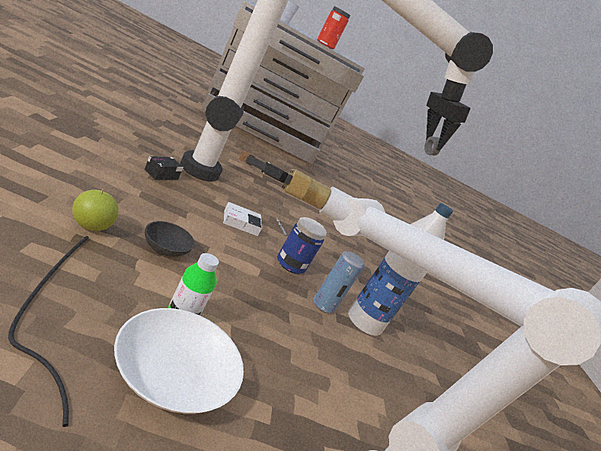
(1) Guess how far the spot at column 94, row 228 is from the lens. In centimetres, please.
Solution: Approximately 77.9cm.
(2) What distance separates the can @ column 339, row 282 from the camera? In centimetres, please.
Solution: Approximately 90.6cm.
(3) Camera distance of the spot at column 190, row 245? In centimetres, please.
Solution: Approximately 87.5cm.
